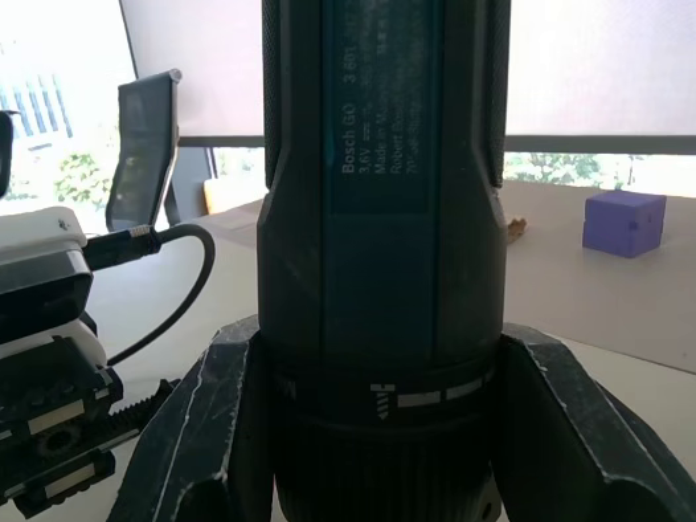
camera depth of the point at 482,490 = 3 inches.
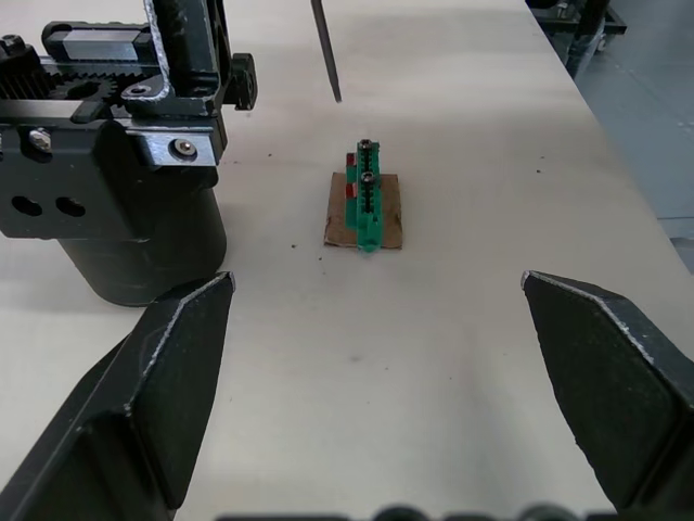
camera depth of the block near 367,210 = 6 inches.
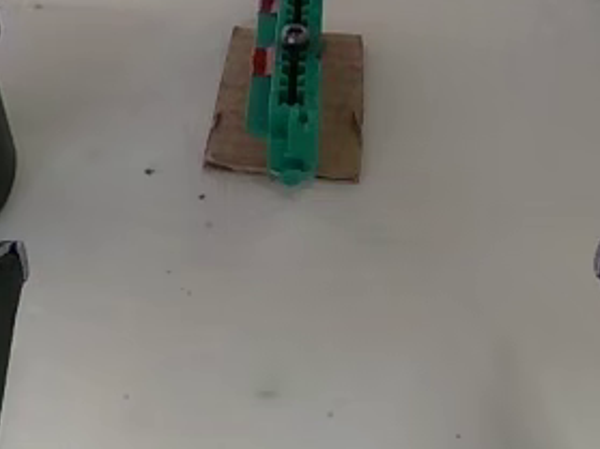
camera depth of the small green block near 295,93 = 6 inches.
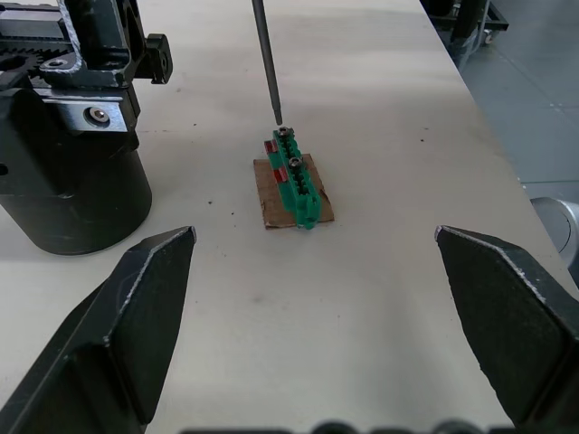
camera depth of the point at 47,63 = 3 inches.
